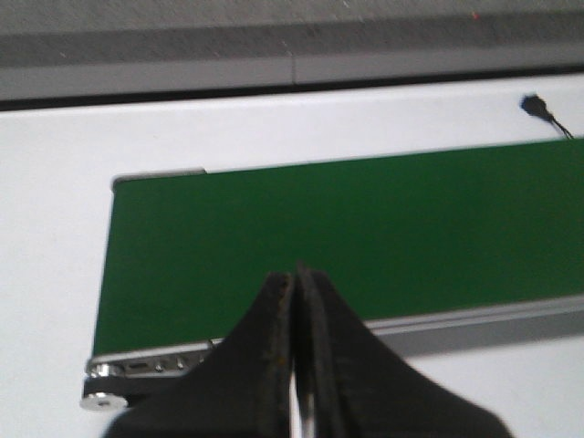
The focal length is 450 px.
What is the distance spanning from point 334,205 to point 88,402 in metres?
0.219

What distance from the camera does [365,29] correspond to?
1.691 feet

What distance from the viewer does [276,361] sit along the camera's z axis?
0.248 feet

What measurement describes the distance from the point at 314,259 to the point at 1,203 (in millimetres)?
331

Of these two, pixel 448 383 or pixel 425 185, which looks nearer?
pixel 448 383

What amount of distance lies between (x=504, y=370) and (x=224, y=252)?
0.238 metres

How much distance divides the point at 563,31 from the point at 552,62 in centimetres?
6.3

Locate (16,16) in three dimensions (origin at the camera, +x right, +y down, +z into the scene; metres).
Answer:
(-0.293, -0.193, 0.477)

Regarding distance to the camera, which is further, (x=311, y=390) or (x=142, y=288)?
(x=142, y=288)

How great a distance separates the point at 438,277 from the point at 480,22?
0.340 metres

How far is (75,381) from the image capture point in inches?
13.48

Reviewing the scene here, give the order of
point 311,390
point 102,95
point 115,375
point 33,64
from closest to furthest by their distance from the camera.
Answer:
point 311,390
point 115,375
point 33,64
point 102,95

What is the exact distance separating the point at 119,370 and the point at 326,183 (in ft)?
0.686

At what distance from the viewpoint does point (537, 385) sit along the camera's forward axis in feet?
1.140

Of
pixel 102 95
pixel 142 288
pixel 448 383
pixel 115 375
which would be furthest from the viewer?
pixel 102 95

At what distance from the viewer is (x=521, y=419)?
0.332 m

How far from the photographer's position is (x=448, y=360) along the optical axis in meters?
0.359

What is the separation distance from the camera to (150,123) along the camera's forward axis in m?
0.530

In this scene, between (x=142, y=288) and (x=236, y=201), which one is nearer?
(x=142, y=288)

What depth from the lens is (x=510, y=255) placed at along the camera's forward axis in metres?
0.341

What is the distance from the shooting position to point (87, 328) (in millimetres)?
370

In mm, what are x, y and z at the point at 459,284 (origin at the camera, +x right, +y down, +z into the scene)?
(120, 62, 324)

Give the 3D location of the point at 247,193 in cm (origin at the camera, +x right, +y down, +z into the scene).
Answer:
(-3.8, -0.4, 37.5)
